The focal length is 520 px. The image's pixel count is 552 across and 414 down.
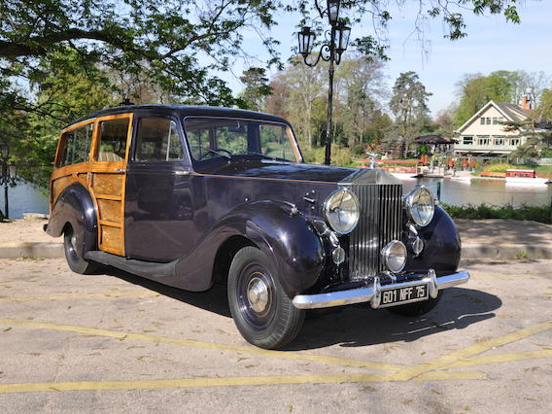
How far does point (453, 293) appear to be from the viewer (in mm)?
5891

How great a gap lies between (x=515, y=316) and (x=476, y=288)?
1.17 m

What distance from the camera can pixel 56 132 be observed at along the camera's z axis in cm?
1757

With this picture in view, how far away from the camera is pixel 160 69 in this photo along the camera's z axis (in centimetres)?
1284

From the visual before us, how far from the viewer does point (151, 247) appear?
5401 millimetres

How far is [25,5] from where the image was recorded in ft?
37.1

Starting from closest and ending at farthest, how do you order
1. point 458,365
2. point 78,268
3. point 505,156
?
point 458,365
point 78,268
point 505,156

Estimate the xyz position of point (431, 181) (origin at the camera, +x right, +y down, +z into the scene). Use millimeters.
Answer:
(11368, -1891, 37887)

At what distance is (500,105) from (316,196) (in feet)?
233

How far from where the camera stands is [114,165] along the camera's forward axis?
5.79m

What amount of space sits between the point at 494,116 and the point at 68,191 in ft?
231

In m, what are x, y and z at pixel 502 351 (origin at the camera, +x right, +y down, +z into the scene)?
(1.77, 1.13, 4.04)

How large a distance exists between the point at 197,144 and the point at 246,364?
92.5 inches

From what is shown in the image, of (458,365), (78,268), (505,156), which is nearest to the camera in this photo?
(458,365)

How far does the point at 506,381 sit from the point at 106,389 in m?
2.61

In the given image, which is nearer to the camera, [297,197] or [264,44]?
[297,197]

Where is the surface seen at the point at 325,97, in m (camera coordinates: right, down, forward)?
(5.28, -11.77, 55.55)

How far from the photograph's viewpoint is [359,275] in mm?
4163

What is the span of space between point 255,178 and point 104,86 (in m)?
10.1

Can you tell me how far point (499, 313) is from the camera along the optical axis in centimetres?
512

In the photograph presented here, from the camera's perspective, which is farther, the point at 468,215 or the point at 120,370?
the point at 468,215

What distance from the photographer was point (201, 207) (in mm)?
4861

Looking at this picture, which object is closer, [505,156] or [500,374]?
[500,374]
